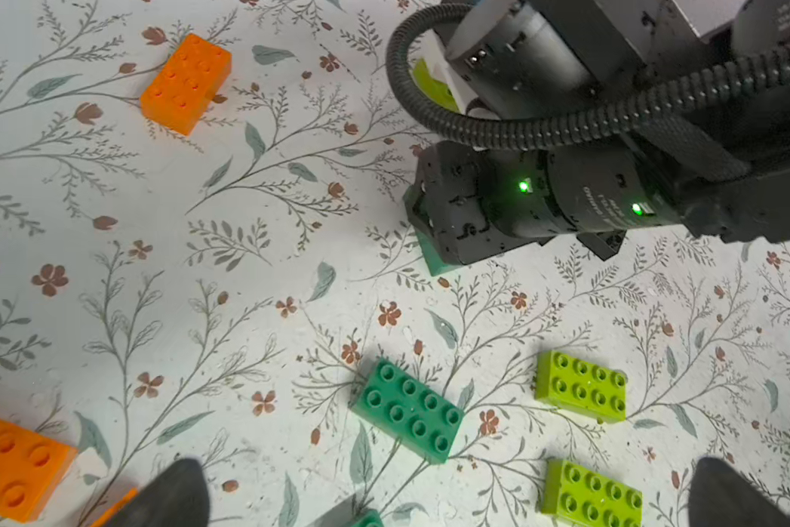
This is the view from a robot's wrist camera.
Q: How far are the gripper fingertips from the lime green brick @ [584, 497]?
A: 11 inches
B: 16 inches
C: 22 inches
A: A: 11 inches
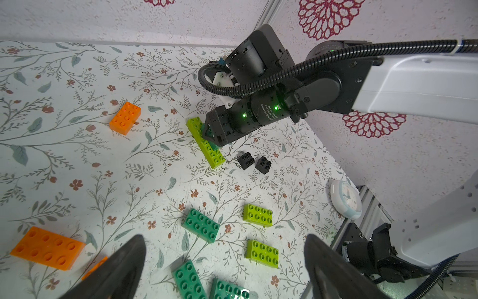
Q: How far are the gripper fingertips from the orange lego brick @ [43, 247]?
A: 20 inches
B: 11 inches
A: B: 11 inches
